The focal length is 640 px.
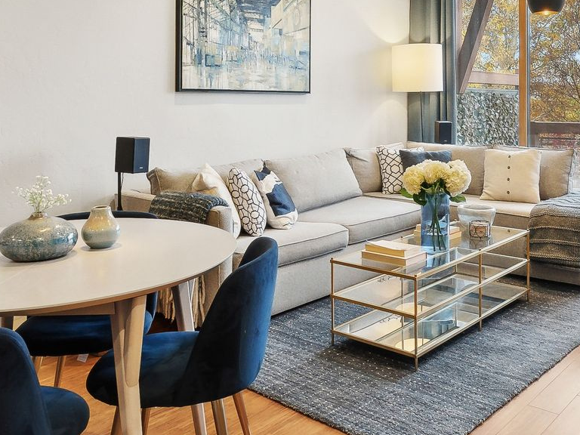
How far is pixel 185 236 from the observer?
7.79ft

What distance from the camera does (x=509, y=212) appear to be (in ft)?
14.4

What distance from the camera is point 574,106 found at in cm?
528

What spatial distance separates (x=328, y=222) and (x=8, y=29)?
7.11ft

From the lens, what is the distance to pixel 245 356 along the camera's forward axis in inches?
76.4

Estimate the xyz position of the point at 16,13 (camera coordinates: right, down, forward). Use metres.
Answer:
(-1.44, -1.11, 3.50)

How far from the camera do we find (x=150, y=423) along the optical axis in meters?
2.83

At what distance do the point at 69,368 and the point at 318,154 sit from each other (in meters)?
2.31

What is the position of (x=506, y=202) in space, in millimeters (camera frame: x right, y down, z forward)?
(1673, -131, 4835)

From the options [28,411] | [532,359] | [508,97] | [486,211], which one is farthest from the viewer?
[508,97]

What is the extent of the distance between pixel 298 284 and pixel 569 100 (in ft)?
10.2

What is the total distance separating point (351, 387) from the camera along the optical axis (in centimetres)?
293

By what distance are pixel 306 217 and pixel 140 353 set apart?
2.64 m

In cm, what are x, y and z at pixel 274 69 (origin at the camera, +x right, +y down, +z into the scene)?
(-10, -114, 481)

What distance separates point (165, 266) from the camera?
1937 mm

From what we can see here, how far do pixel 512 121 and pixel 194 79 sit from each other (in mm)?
3049

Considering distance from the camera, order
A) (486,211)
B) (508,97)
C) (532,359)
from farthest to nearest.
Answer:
1. (508,97)
2. (486,211)
3. (532,359)

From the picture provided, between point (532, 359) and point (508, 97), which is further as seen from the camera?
point (508, 97)

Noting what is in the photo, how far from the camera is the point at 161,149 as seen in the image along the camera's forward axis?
4.26m

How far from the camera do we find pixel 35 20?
358 cm

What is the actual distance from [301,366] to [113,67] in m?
2.10

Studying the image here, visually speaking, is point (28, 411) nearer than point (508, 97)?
Yes
